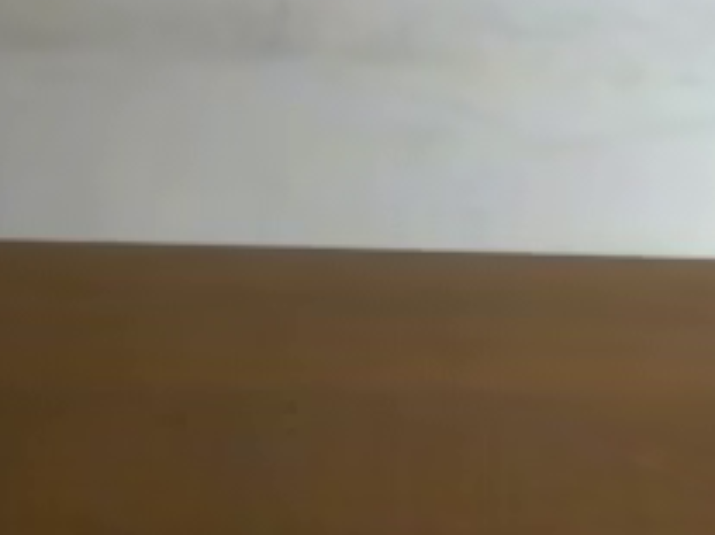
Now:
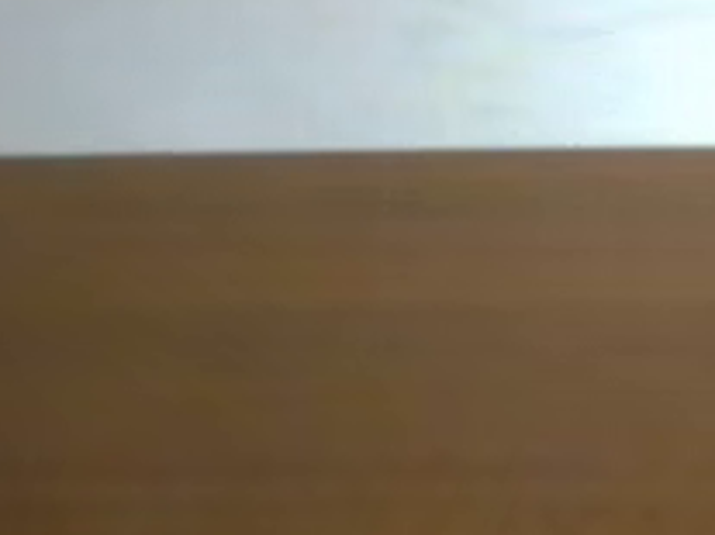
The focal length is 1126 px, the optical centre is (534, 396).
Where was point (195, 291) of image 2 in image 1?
[188, 368]
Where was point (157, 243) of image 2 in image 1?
[154, 324]
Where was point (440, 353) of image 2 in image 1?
[427, 433]
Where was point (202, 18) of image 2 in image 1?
[214, 116]
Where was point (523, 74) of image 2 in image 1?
[518, 181]
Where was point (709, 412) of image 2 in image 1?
[691, 496]
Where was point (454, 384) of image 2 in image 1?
[440, 462]
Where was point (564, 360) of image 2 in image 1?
[550, 444]
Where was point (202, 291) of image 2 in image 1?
[195, 369]
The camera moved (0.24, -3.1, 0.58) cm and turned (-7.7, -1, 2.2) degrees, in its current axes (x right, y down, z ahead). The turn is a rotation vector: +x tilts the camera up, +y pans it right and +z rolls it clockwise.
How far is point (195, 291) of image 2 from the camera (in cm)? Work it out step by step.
Same point in image 1: (188, 368)
Lens distortion: small
Corrected for the turn = (188, 368) rotated by (7.7, 1, -2.2) degrees = (202, 229)
Shift in y = 229 - 291 = -62 px
Pixels from centre = 229 - 396 = -167 px
Depth = (focal length * move down - pixels from centre * move ahead) / shift = (1126 * (-3.1) - (-167) * 0.58) / (-62) = (-3490.6 - (-96.86)) / (-62) = -3393.74 / (-62) = 54.7 cm
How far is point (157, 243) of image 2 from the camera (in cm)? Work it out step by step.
Same point in image 1: (154, 324)
Lens distortion: small
Corrected for the turn = (154, 324) rotated by (7.7, 1, -2.2) degrees = (164, 185)
Shift in y = 185 - 243 = -58 px
Pixels from centre = 185 - 396 = -211 px
Depth = (focal length * move down - pixels from centre * move ahead) / shift = (1126 * (-3.1) - (-211) * 0.58) / (-58) = (-3490.6 - (-122.38)) / (-58) = -3368.22 / (-58) = 58.1 cm
